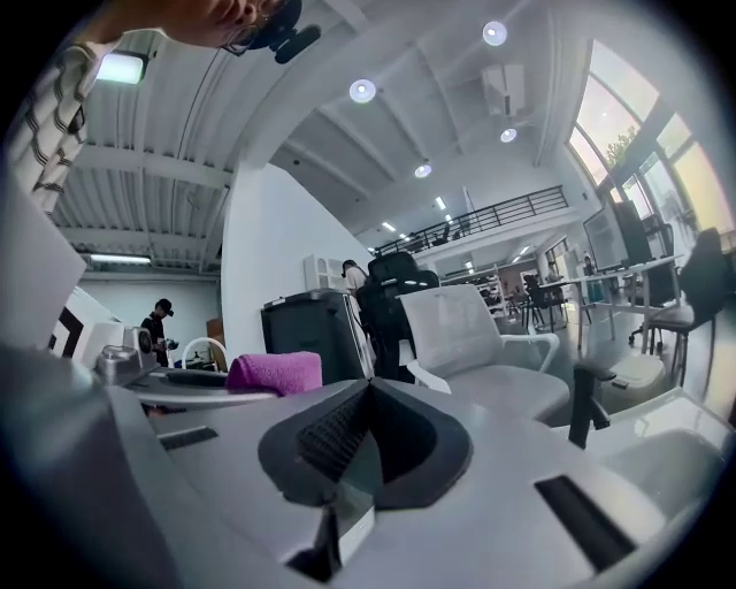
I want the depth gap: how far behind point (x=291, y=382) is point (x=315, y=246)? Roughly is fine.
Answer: 2.8m
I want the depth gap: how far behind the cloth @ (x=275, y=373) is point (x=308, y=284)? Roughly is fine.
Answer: 2.5m
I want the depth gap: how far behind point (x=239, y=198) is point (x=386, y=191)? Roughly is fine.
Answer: 4.8m
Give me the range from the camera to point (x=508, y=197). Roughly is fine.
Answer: 4.1m
